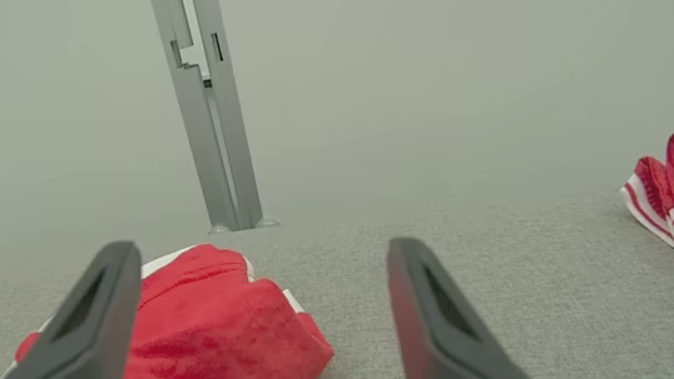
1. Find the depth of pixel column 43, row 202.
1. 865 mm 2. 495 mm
1.
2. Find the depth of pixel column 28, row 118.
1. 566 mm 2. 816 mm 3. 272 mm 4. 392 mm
2.
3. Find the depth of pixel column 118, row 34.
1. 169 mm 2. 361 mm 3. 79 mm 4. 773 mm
4.
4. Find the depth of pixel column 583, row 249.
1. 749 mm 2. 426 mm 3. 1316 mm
2.
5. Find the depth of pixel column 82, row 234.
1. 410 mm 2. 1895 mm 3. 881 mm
3.
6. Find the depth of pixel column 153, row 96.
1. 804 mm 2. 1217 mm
1.
